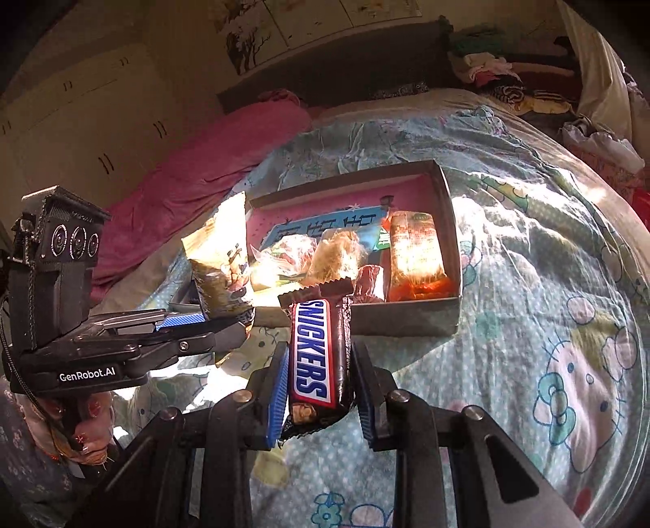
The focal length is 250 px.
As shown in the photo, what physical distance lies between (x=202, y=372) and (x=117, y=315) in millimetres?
98

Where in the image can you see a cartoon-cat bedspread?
(569, 366)

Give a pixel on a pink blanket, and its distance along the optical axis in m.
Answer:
[211,163], 0.679 m

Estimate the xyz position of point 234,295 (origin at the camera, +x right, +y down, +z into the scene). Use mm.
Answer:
(-45, 6, 123)

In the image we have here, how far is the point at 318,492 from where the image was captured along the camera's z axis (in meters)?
0.115

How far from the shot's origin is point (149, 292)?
0.407 m

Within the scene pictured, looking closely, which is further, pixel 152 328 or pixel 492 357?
pixel 152 328

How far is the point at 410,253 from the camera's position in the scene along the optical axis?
17.0 centimetres

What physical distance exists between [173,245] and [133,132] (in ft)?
8.084

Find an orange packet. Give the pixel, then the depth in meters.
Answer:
(414,252), 0.169 meters

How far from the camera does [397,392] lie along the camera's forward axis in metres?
0.080

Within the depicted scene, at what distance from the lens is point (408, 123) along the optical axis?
48.7cm

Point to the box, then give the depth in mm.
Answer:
(406,317), 150 mm

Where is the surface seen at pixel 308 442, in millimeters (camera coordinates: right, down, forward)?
(-9, 105, 142)

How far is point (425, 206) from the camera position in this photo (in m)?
0.246

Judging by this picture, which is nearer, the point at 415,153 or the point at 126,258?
the point at 415,153

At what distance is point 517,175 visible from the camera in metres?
0.245

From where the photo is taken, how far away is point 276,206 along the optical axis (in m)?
0.391

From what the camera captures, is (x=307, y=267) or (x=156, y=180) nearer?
(x=307, y=267)

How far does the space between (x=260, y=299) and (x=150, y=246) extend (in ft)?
1.971

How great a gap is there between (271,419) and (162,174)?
852 millimetres
